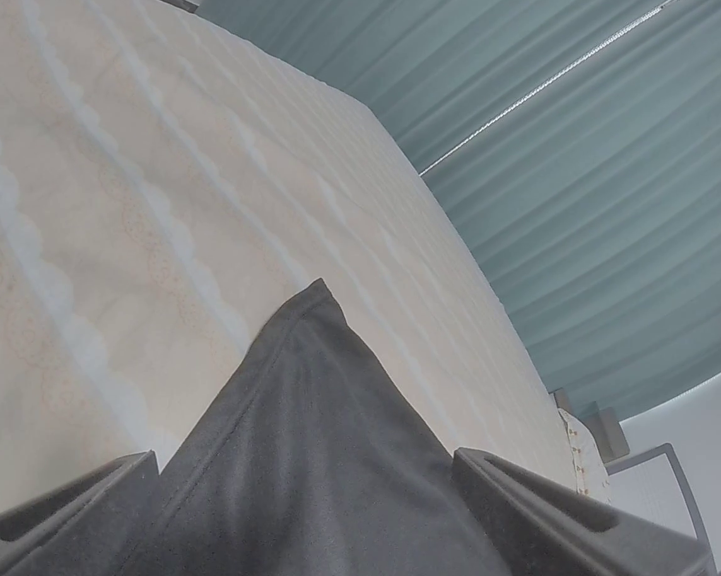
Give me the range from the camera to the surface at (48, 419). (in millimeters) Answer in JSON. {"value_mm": 80}
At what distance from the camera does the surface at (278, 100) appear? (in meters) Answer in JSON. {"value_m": 0.432}
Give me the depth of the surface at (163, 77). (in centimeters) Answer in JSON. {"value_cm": 23.4}
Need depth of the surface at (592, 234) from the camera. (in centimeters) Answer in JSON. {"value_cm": 132.2}
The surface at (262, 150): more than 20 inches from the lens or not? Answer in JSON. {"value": false}
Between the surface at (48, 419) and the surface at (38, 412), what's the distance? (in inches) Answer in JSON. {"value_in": 0.2}
